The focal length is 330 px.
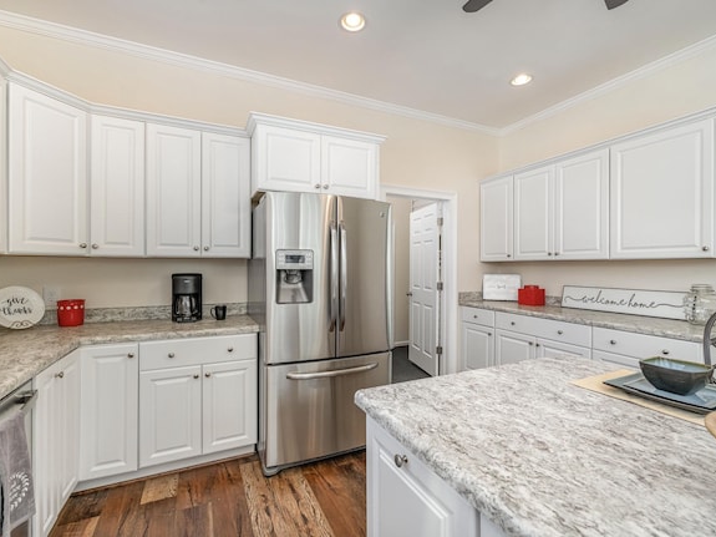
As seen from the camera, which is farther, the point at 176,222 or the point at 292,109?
the point at 292,109

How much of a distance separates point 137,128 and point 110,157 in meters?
0.27

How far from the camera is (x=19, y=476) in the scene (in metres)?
1.13

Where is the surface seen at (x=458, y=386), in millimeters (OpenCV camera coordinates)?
(340, 402, 1138)

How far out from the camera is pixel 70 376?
1700mm

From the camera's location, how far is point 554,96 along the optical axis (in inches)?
127

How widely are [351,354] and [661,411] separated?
1646mm

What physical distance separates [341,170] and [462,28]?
1.23 m

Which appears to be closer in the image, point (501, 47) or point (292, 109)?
point (501, 47)

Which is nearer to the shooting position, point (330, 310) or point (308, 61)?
point (330, 310)

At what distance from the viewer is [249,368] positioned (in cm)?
220

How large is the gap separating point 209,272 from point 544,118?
365 cm

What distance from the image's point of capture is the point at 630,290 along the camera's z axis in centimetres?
282

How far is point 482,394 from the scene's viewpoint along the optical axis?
107cm

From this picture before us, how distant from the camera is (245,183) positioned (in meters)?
2.50

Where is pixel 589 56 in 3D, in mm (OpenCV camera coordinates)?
(1770, -1624, 2608)

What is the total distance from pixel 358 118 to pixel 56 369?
296cm

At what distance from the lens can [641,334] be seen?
224 cm

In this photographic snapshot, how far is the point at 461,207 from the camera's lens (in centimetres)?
380

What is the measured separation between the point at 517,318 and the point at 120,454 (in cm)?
314

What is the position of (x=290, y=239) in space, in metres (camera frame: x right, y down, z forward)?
(-0.44, -0.18, 2.12)
